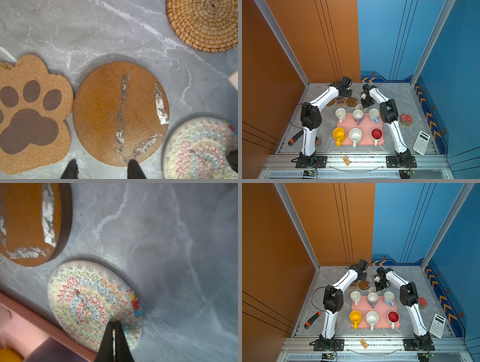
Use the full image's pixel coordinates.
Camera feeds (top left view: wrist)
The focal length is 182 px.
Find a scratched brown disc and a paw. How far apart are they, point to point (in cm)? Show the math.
Scratched brown disc: pixel (111, 110), depth ~ 20.6 cm
Paw: pixel (23, 115), depth ~ 20.9 cm
Difference in the image plane ~ 10.0 cm
Depth difference = 20.9 - 20.6 = 0.3 cm
Distance = sqrt(difference in the image plane**2 + depth difference**2) = sqrt(10.0**2 + 0.3**2) = 10.0 cm
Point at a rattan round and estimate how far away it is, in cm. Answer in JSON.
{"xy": [211, 5], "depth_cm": 22.3}
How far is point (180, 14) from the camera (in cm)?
21.9
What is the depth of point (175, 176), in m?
0.206
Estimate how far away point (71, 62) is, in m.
0.220
